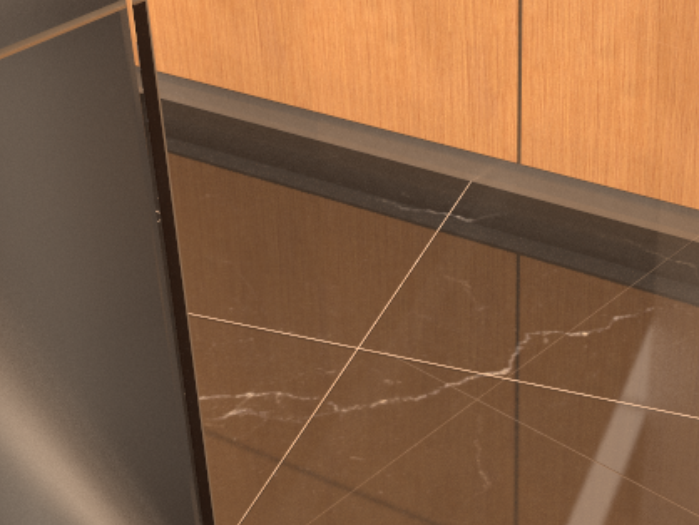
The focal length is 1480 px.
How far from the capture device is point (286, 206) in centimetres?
153

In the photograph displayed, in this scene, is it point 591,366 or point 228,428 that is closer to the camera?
point 591,366

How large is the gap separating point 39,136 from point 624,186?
599 millimetres

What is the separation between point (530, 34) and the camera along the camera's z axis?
1258 mm

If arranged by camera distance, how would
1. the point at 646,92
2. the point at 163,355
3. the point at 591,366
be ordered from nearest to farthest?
the point at 646,92
the point at 591,366
the point at 163,355

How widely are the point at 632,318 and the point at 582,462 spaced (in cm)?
19

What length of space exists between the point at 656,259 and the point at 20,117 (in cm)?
64

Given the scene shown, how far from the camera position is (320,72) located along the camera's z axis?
141cm

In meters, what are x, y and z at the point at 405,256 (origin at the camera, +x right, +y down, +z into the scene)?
(0.06, -0.01, 1.47)

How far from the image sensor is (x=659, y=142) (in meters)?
1.24

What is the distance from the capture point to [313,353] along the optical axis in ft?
5.31

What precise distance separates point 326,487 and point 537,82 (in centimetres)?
63

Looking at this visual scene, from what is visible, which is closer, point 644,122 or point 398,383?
point 644,122

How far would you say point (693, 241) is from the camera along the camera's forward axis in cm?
127

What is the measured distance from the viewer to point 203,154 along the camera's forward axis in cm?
156

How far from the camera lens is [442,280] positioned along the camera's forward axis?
1.46 meters

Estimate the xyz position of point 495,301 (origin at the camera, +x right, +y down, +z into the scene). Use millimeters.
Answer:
(141, 38, 1431)

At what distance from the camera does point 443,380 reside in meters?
1.52

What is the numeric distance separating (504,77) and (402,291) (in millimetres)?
288

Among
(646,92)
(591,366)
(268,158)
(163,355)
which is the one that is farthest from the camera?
(163,355)

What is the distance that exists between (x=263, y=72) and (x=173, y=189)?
0.73ft

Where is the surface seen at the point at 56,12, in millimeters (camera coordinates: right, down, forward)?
(-292, -249, 1464)
